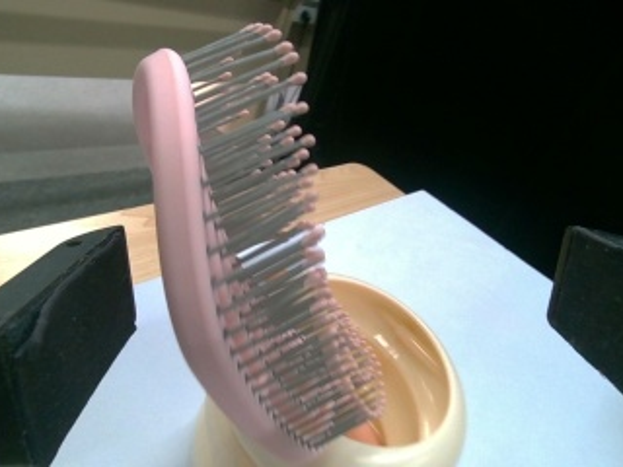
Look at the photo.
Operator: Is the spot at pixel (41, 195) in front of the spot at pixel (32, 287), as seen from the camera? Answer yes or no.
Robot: No
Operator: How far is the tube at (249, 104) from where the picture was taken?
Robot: I can't find the tube in this picture.
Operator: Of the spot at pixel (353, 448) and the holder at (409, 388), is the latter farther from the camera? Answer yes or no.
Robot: Yes
